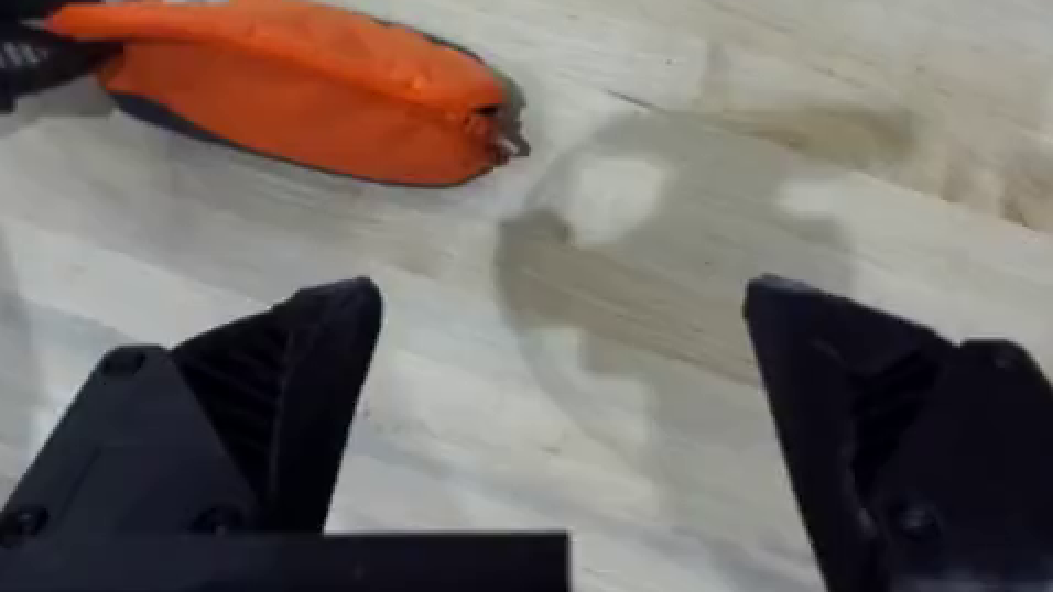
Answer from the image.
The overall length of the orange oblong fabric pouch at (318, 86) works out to 22.3 cm.
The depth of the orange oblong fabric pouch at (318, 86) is 39.5 cm.
